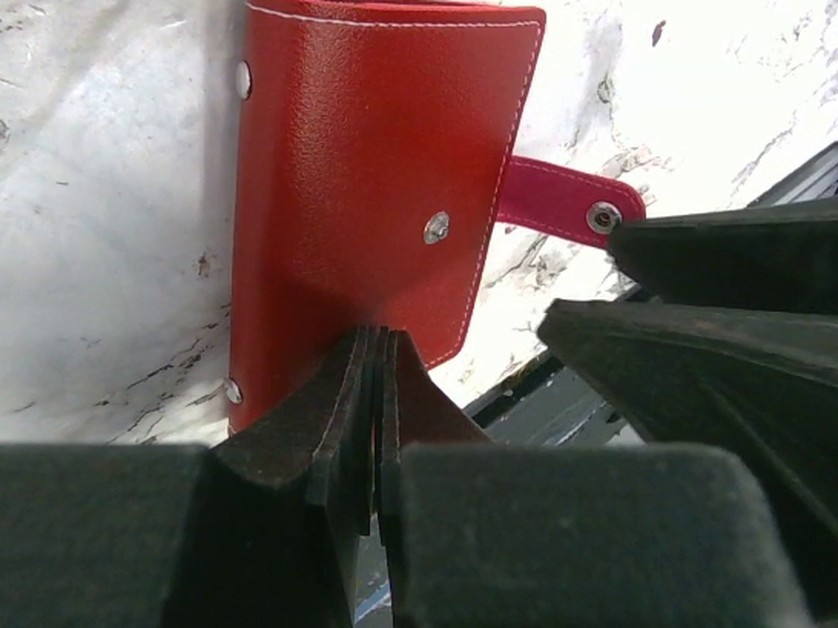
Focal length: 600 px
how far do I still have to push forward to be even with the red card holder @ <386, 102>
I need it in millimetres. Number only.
17
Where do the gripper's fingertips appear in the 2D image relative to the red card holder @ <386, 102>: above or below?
below
